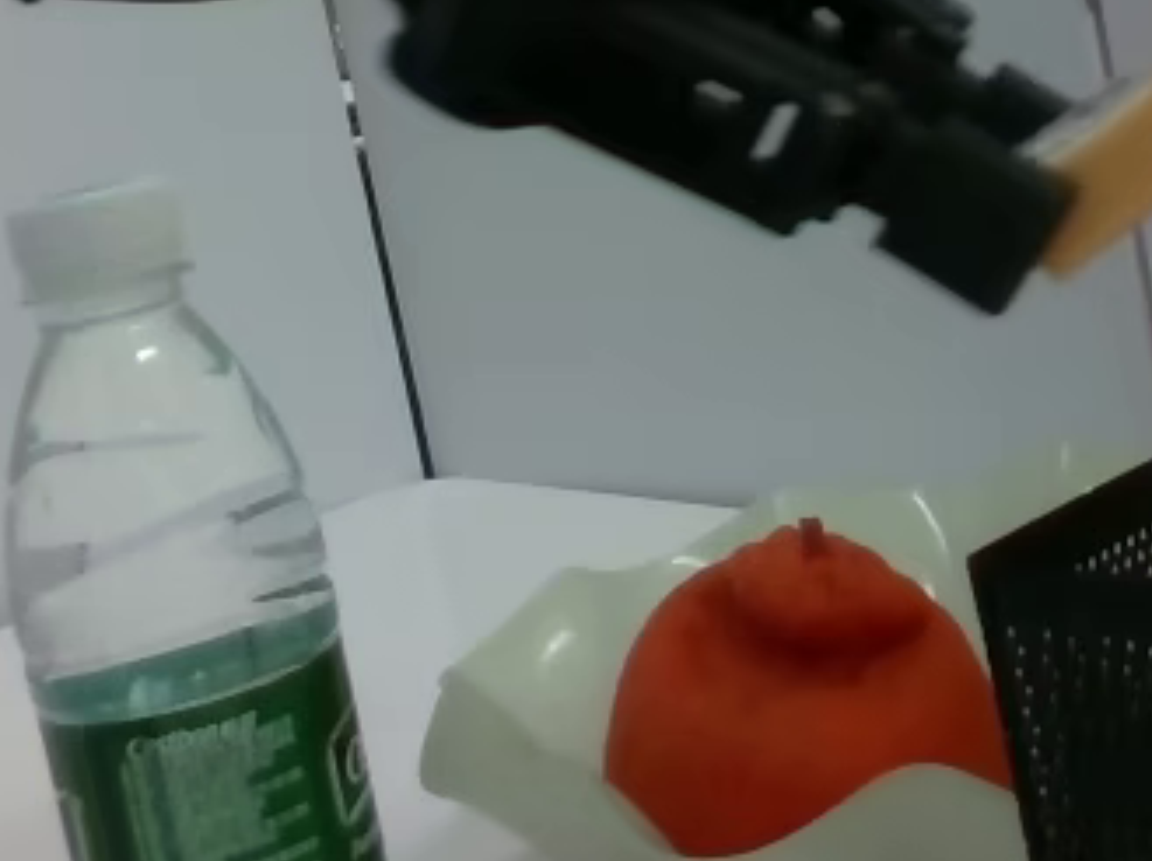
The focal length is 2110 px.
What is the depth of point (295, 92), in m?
0.91
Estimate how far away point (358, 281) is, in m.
0.92
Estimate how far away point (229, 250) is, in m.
0.89
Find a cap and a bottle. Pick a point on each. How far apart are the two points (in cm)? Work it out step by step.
Cap: pixel (103, 239), depth ≈ 39.9 cm
Bottle: pixel (162, 537), depth ≈ 39.6 cm
Offset across the image ≈ 5.7 cm
Depth offset = 39.9 − 39.6 = 0.3 cm
Straight-line distance = √(offset across the image² + depth offset²) = √(5.7² + 0.3²) = 5.7 cm
